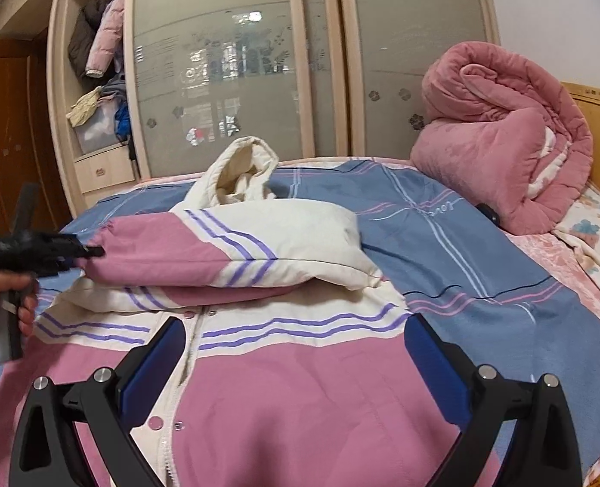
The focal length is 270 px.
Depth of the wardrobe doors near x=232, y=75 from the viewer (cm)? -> 91.0
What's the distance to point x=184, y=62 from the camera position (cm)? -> 85.6
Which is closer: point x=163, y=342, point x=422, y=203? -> point x=163, y=342
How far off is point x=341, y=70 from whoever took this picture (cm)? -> 93.9
